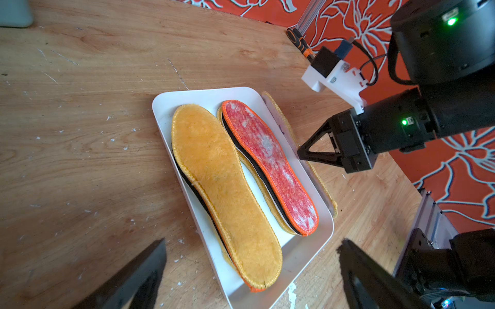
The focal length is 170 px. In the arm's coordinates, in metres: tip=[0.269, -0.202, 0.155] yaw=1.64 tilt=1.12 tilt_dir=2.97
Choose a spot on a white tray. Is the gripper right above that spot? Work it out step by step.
White tray: pixel (164, 105)
Spot straight below the gripper: (196, 261)
Offset right in the picture ≈ -0.078 m
Offset up in the picture ≈ 0.170 m
Picture right, in the arm's axes = (cos(yaw), sin(yaw)) = (cos(1.64), sin(1.64)) = (-0.069, 0.998)
Picture up, in the arm's axes = (-sin(yaw), cos(yaw)) = (-0.998, -0.069)
Move = offset right × picture right + offset up × picture up = -0.078 × (-0.069, 0.998) + 0.170 × (-0.998, -0.069) = (-0.164, -0.090) m
Target = tip + move = (0.269, -0.202) + (-0.164, -0.090) = (0.105, -0.292) m
Length of the move = √((-0.164)² + (-0.090)²) = 0.187 m
Lined up (within 0.02 m)? 0.187 ≥ 0.02, so no
